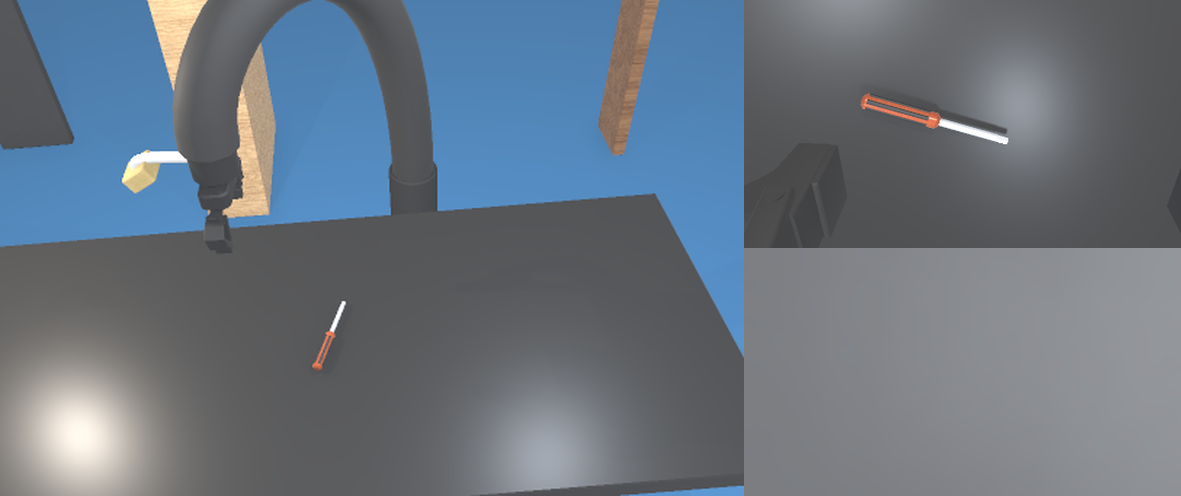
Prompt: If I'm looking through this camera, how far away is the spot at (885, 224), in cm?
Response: Around 44.0 cm

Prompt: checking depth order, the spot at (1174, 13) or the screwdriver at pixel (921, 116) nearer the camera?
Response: The spot at (1174, 13)

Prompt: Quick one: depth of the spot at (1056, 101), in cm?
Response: Around 33.2 cm

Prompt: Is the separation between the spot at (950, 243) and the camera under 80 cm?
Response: Yep

